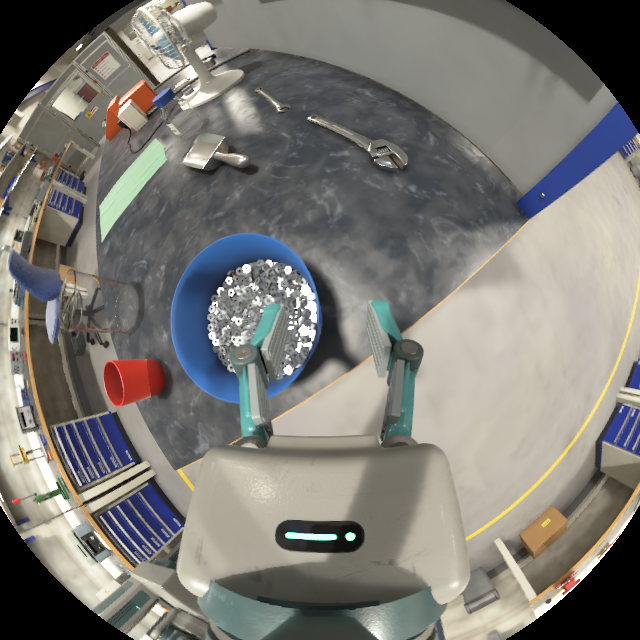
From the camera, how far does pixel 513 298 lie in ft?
3.150

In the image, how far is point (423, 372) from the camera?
1024 millimetres

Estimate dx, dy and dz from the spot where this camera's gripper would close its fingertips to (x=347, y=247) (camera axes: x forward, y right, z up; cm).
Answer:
(12.9, 3.0, 9.5)

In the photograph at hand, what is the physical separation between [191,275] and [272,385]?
157 millimetres

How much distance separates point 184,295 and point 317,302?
16.2 cm

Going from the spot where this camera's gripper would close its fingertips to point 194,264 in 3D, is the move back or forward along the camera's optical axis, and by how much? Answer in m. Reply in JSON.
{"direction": "forward", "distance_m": 0.081}

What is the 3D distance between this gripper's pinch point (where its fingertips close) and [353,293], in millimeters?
135

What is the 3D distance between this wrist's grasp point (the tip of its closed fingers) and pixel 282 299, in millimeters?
134

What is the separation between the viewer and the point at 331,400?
108.1 cm

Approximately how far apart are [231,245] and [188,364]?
0.141 m

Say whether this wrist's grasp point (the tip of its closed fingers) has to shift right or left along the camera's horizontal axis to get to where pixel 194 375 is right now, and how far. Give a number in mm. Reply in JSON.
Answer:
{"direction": "left", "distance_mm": 140}

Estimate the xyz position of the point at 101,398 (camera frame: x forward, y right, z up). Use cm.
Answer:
(138.3, -222.8, -80.0)

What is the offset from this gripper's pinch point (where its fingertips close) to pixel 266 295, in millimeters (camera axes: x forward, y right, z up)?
(133, -70, 36)

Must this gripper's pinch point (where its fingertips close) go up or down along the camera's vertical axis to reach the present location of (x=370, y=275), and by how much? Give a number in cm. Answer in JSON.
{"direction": "up", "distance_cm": 5.9}

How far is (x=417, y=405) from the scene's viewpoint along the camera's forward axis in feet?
3.333

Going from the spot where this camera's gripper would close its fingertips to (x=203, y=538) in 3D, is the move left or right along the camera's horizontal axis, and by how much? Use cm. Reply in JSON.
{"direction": "left", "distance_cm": 3.1}

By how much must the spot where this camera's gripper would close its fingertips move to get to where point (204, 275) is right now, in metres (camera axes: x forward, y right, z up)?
(0.106, -0.144, 0.059)

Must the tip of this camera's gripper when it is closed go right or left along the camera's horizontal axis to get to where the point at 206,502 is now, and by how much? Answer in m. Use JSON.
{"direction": "left", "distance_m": 0.032}

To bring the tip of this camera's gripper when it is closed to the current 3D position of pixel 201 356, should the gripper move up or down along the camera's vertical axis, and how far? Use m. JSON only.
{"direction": "down", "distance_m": 0.039}

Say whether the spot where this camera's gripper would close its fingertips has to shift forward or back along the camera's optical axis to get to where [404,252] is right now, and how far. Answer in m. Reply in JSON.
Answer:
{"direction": "forward", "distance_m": 0.119}
